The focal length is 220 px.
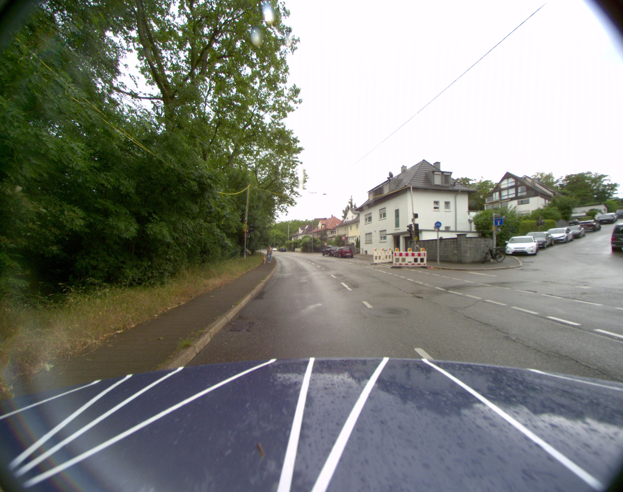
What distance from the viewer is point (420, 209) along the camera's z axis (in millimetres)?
24114

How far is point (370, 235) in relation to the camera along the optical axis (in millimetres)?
32638

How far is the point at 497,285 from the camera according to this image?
8.41m

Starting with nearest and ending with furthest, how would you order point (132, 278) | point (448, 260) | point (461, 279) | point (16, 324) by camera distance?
point (16, 324), point (132, 278), point (461, 279), point (448, 260)

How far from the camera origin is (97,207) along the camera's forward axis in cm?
451

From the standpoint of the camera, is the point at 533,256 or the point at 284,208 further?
the point at 284,208

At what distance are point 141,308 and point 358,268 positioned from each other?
12.9 meters

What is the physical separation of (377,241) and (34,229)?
29976 mm

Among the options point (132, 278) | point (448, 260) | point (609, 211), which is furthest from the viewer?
point (609, 211)

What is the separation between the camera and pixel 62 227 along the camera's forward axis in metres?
3.71

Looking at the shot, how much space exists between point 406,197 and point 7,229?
86.0 feet

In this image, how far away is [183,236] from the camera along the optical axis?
6713mm

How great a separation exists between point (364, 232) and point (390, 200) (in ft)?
27.1

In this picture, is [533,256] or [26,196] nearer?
[26,196]

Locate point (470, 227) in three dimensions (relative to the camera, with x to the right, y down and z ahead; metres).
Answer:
(18.36, -2.48, 25.43)

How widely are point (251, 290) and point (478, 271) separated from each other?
12026 mm

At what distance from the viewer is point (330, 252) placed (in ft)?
109

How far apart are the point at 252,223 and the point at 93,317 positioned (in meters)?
15.4

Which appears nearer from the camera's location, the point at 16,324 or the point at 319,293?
the point at 16,324

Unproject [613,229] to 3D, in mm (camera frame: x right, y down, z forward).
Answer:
(21744, -1396, 15806)

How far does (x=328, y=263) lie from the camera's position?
20.1 meters

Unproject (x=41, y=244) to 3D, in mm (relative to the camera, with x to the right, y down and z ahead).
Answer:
(-4322, -57, 3485)

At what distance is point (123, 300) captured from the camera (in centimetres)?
489
